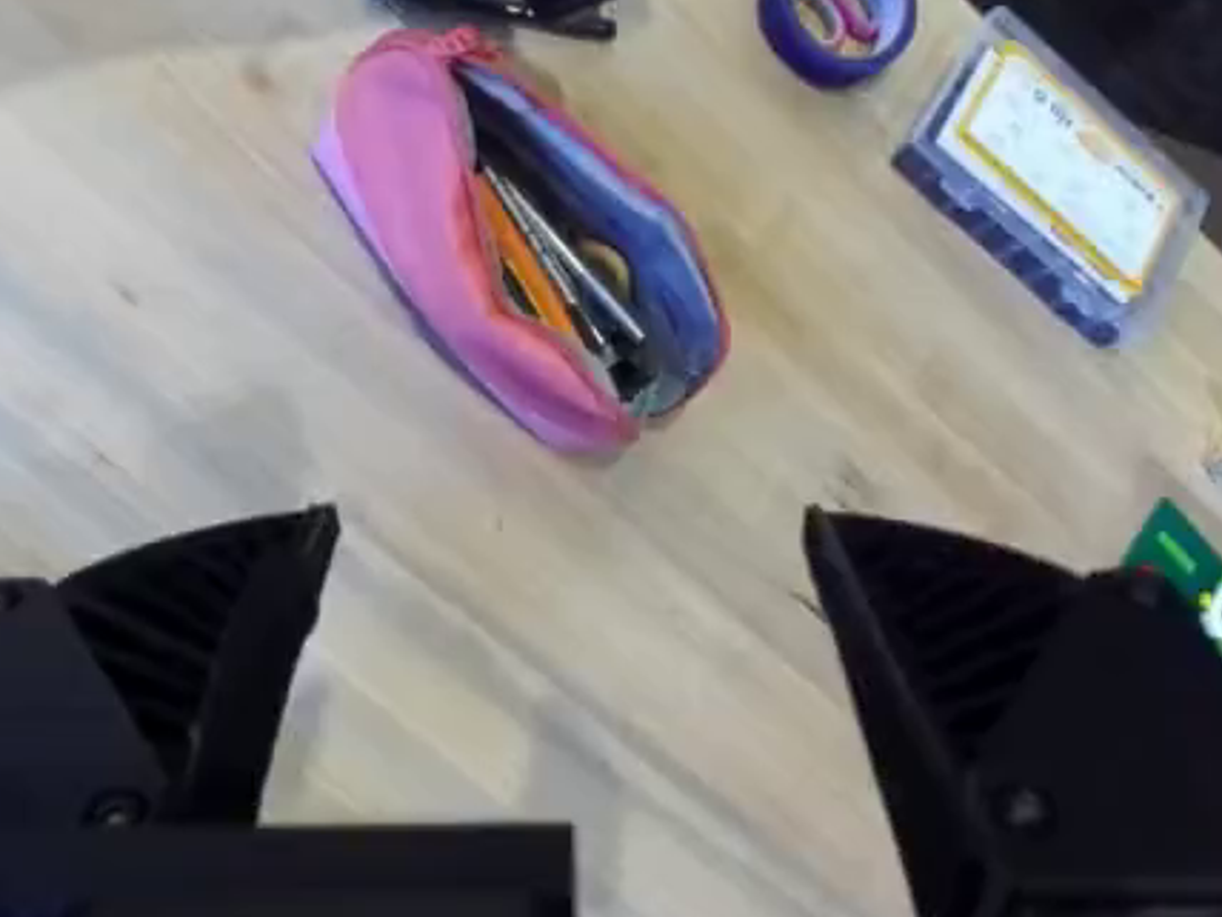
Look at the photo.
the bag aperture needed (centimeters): 12
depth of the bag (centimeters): 45
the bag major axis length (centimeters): 22
